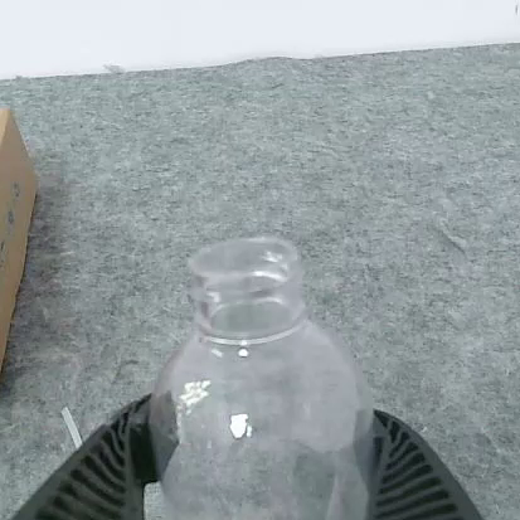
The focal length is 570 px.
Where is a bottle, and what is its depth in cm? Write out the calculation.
Position in the image: (263, 414)
Edges: (150, 421), (372, 421)
Size in the image = 372 - 150 = 222 px
Physical size ~ 4.5 cm
Distance from the camera = focal length * physical size / size in the image = 570 * 4.5 / 222 = 11.6 cm
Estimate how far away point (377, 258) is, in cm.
32.4
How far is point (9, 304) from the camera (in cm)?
28.5
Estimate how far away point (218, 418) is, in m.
0.108
